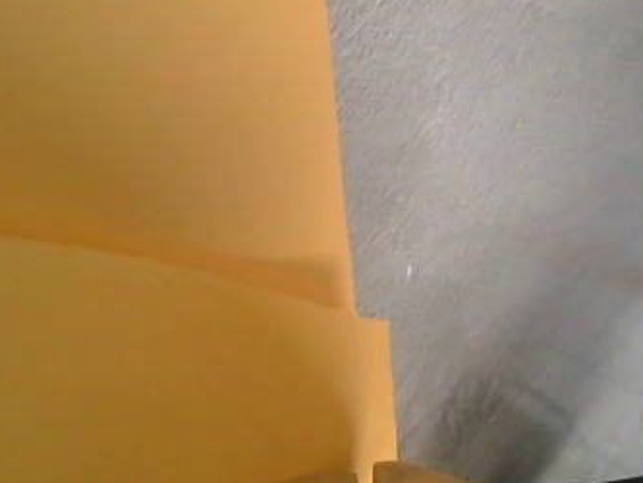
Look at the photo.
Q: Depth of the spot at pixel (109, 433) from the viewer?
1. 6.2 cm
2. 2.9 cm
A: 1
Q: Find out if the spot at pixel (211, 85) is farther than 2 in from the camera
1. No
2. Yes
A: 2
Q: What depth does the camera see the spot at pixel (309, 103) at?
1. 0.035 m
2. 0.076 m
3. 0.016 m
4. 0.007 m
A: 2
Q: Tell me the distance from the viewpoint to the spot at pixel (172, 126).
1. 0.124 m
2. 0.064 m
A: 2
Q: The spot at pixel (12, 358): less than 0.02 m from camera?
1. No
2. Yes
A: 1
